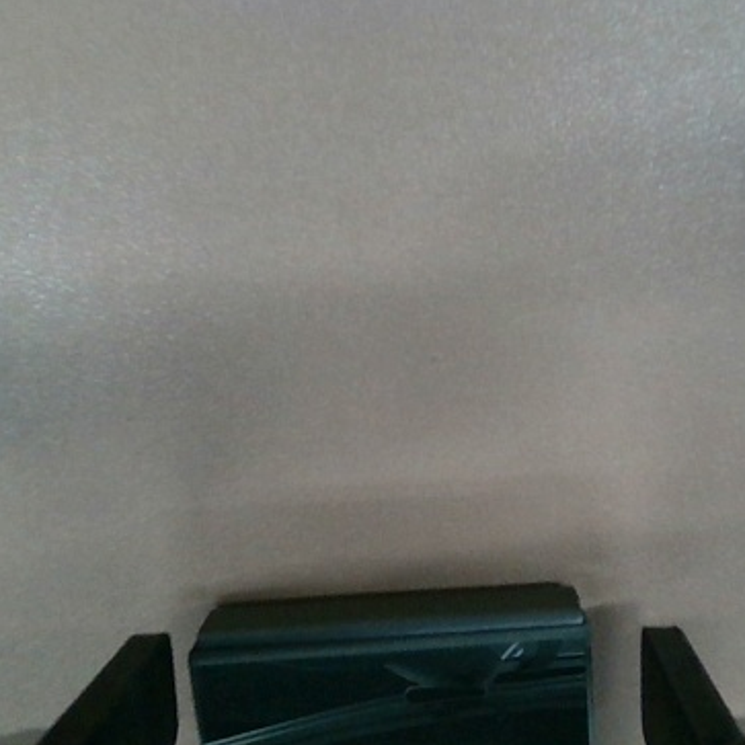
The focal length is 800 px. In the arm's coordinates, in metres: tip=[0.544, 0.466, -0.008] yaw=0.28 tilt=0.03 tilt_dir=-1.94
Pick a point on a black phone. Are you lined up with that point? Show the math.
Black phone: pixel (390, 715)
Where the gripper would land: (408, 645)
Gap right in the picture ~ -0.001 m
Gap up in the picture ~ 0.000 m
Picture right, in the arm's axes = (cos(yaw), sin(yaw)) = (cos(0.28), sin(0.28)) = (0.961, 0.276)
Picture up, in the arm's axes = (-sin(yaw), cos(yaw)) = (-0.276, 0.961)
Move = gap right * picture right + gap up * picture up = -0.001 * (0.961, 0.276) + 0.000 * (-0.276, 0.961) = (-0.001, 0.000) m
New position = tip + move = (0.544, 0.466) + (-0.001, 0.000) = (0.543, 0.466) m
Distance to move = sqrt((-0.001)**2 + 0.000**2) = 0.001 m
Lined up (within 0.02 m)? 0.001 < 0.02, so yes
